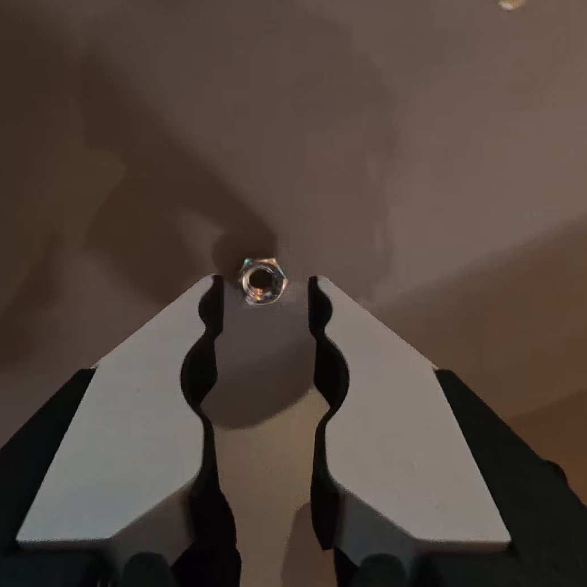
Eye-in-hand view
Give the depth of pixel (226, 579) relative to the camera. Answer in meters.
Around 0.202 meters.
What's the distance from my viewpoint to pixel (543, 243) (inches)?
It's 6.8 inches away.
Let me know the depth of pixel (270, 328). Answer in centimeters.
I'd say 17.5 centimeters.
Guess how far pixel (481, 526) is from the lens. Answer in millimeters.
Its depth is about 65 millimeters.
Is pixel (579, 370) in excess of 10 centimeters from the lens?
Yes
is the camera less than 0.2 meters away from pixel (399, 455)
Yes
